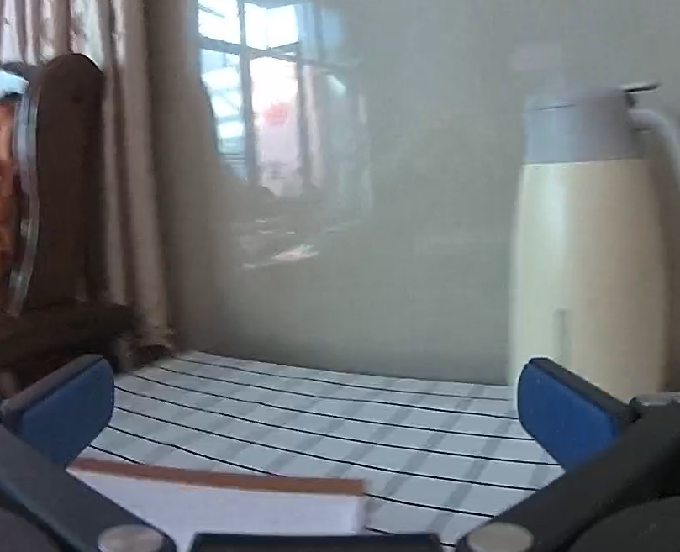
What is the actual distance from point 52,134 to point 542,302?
0.606m

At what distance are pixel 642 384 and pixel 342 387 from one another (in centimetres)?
29.5

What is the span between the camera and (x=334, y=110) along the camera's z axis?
0.688 m

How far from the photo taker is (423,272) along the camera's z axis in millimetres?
665

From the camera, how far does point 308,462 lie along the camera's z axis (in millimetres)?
469

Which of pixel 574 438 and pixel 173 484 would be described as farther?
pixel 173 484

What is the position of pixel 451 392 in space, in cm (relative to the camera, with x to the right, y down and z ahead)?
(10.7, 11.3, 59.2)

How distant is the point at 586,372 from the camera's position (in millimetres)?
452

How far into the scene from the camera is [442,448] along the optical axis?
0.478 metres

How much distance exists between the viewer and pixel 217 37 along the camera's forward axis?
29.58 inches

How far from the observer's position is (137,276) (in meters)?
0.808

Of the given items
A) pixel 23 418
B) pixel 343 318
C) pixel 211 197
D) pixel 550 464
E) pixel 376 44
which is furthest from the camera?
pixel 211 197

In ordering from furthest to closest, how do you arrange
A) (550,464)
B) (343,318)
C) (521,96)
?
1. (343,318)
2. (521,96)
3. (550,464)

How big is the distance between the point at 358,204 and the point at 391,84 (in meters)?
0.137

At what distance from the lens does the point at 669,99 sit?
0.515 meters

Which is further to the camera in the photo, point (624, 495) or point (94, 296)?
point (94, 296)

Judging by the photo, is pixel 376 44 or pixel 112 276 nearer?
pixel 376 44

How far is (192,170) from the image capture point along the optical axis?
0.800 metres

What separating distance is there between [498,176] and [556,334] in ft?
0.682

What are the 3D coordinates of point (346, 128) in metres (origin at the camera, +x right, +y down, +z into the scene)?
(0.008, -0.164, 0.683)

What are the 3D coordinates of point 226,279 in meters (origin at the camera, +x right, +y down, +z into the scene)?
(-0.145, 0.005, 0.796)

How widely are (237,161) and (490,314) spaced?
359mm

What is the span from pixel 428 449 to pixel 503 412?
0.096m
